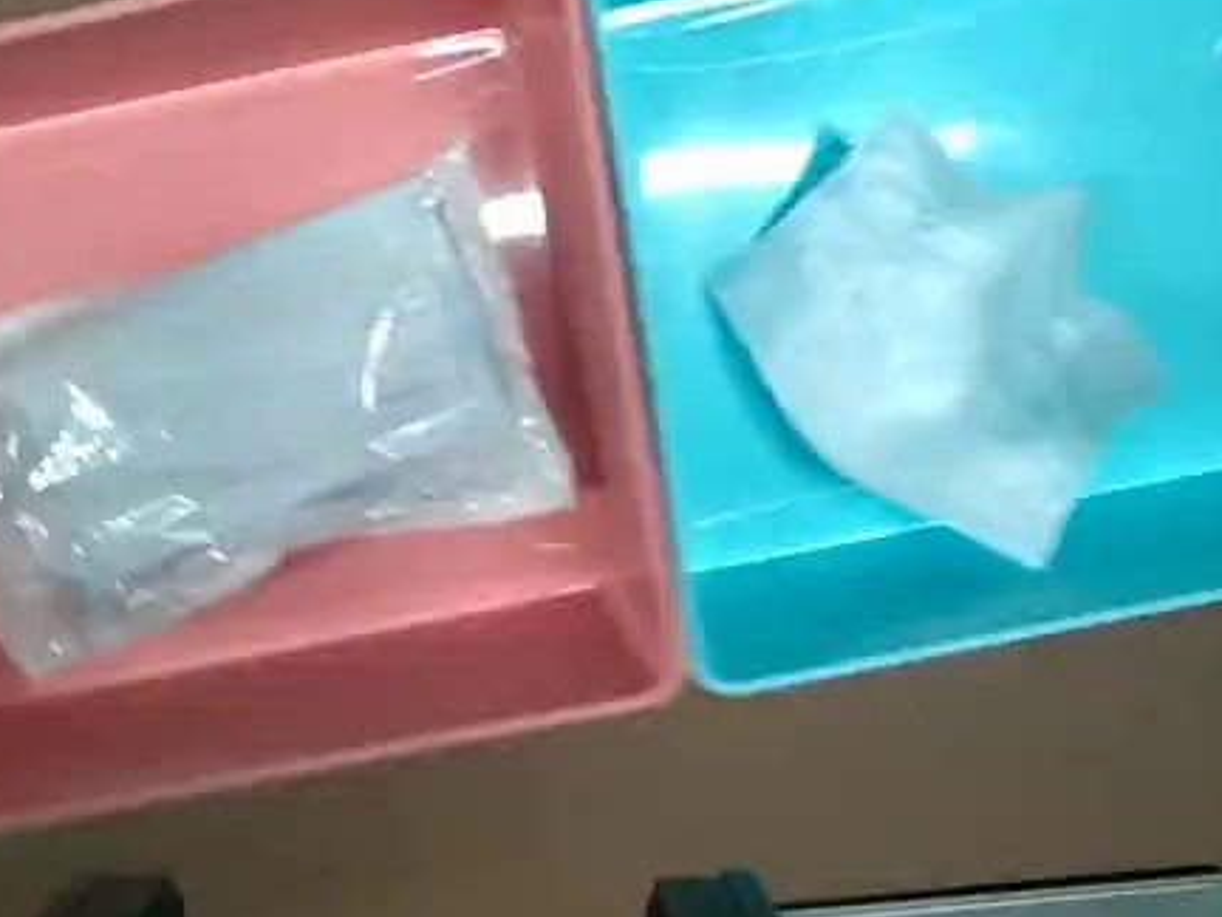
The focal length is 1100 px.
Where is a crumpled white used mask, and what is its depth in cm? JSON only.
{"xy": [932, 360], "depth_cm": 40.3}
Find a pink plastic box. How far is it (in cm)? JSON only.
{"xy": [142, 757], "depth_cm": 38.4}
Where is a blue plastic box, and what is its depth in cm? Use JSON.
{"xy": [932, 587], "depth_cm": 39.9}
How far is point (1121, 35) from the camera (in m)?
0.396
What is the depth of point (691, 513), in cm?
43.5
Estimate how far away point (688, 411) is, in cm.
42.4
